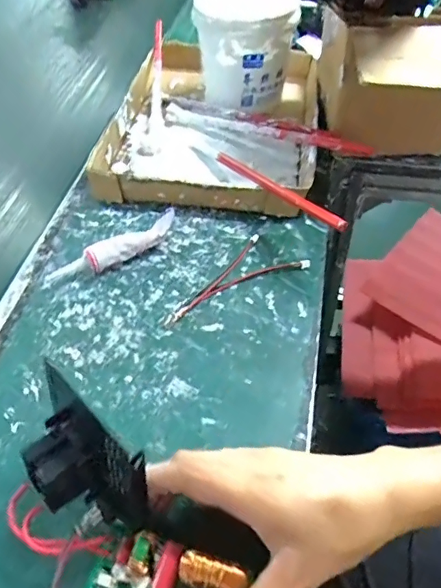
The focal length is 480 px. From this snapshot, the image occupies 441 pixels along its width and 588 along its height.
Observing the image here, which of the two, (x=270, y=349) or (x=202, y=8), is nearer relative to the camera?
(x=270, y=349)

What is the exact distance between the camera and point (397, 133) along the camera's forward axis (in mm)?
524

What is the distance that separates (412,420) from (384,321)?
0.23 metres

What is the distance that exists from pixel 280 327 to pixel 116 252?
167 mm

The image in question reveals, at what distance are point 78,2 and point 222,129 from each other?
638 mm

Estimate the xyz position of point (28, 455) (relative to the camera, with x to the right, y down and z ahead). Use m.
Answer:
(-0.116, 0.098, 0.291)

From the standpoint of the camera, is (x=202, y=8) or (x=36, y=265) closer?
(x=36, y=265)

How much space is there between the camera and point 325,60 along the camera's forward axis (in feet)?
2.09

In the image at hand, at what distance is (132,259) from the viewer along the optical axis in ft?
1.55

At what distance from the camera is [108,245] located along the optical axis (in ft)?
1.49

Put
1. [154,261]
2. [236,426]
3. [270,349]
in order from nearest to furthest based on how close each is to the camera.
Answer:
1. [236,426]
2. [270,349]
3. [154,261]

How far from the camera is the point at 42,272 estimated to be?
0.47m

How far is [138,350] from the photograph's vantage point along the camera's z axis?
404 mm

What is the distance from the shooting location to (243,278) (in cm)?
45.5

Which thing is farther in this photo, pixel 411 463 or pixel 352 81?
pixel 352 81

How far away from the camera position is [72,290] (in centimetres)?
44.9

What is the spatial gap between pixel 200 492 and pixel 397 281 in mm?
829

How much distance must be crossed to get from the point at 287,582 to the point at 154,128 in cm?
52.0

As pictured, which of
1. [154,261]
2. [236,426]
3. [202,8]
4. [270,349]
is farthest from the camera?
[202,8]

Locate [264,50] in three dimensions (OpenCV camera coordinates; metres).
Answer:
(0.054, -0.296, 0.587)

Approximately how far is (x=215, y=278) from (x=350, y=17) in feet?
1.01

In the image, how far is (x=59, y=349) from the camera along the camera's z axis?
0.41 metres

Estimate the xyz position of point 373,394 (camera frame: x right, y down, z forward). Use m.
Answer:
(0.282, 0.185, 0.891)
